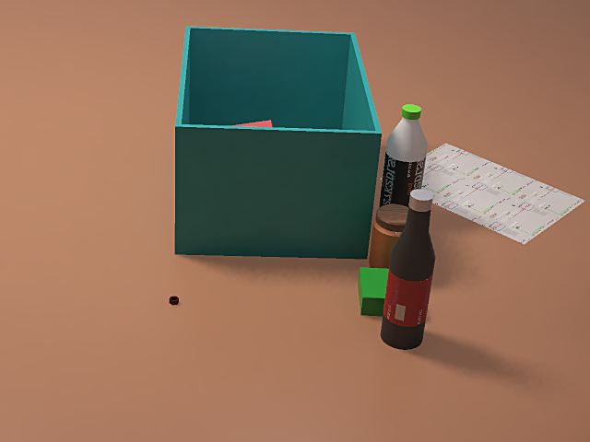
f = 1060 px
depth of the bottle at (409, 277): 5 ft
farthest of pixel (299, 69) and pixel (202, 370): Pixel (299, 69)
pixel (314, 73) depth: 6 ft
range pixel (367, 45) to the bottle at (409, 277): 4 ft
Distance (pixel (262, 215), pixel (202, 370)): 1 ft
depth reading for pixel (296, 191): 5 ft
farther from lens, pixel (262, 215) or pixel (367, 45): Pixel (367, 45)
